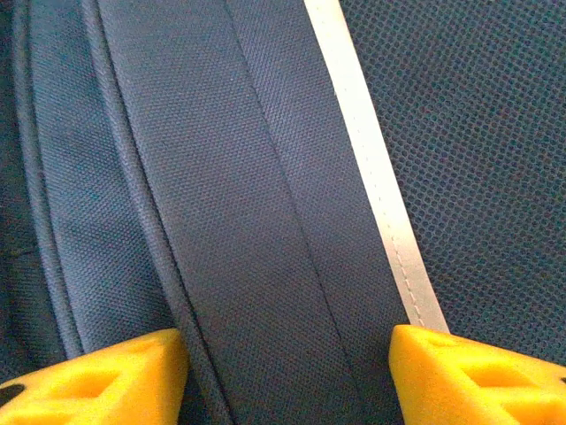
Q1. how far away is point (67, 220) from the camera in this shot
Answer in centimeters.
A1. 9.4cm.

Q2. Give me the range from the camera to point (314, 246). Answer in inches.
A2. 3.6in.

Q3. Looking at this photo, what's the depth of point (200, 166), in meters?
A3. 0.089m.

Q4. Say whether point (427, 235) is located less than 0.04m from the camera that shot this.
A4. Nope.

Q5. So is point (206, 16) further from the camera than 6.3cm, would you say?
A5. Yep.

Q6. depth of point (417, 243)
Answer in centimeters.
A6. 9.9cm.

